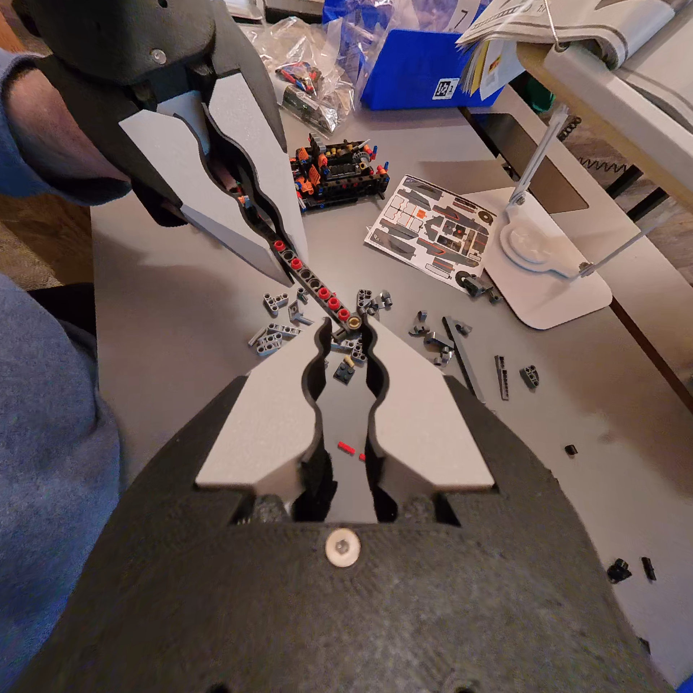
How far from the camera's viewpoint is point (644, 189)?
2018mm

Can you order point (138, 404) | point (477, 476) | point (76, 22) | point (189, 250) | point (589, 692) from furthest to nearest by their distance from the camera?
point (189, 250)
point (138, 404)
point (76, 22)
point (477, 476)
point (589, 692)

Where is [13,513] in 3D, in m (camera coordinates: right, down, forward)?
(-0.171, 0.086, 0.149)

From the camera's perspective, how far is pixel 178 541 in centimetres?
5.3

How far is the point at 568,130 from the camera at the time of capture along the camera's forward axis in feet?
5.25

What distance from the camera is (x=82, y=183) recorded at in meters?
0.23

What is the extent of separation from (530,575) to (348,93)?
0.58m

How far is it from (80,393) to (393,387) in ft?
0.82

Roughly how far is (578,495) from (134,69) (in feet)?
1.42

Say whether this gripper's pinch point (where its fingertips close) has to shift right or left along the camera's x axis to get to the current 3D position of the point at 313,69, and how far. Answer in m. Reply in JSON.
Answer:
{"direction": "left", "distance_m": 0.050}

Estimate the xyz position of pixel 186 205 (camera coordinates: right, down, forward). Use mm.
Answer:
(-78, -69, 141)

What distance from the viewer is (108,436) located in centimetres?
22.0

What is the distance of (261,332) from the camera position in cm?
28.2

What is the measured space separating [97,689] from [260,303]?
0.936 ft

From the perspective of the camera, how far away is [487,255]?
38.3 centimetres

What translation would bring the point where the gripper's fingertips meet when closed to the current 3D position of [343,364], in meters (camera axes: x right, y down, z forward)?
(-0.004, 0.033, 0.130)

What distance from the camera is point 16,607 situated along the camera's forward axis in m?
0.14

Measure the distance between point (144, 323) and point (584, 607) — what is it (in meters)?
0.33

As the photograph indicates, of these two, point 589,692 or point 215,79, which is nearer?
point 589,692

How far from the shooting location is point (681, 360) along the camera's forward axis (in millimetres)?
369

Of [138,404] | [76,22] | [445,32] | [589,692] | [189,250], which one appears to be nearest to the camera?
[589,692]

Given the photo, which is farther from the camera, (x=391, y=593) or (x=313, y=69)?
(x=313, y=69)

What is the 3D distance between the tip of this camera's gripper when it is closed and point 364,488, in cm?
16.4

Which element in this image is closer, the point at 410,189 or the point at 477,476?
the point at 477,476

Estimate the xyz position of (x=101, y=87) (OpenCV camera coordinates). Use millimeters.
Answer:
(-107, -113, 128)

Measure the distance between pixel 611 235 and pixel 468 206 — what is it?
0.798 ft

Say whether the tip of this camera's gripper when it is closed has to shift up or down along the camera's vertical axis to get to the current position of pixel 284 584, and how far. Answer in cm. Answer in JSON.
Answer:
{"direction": "down", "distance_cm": 5.2}
